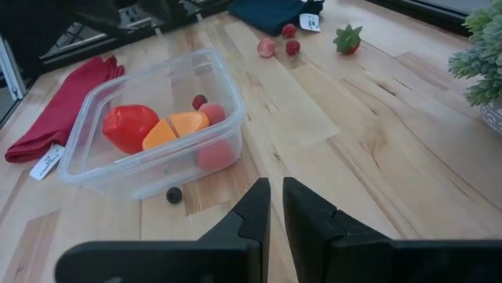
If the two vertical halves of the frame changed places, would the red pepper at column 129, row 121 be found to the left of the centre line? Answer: no
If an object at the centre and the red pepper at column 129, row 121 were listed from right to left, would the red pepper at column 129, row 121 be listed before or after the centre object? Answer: after
